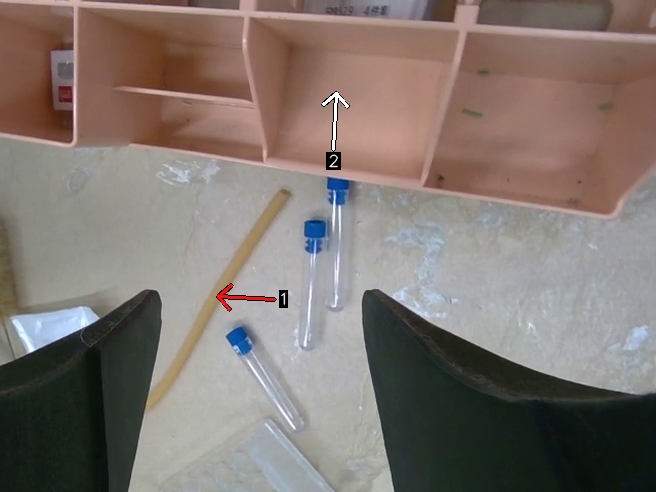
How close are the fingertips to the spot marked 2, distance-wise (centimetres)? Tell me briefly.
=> The fingertips are 13.0 cm from the spot marked 2.
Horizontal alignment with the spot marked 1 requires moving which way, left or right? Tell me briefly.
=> For the spot marked 1, it's left.
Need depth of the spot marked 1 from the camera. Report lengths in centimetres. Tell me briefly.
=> 30.5 cm, roughly.
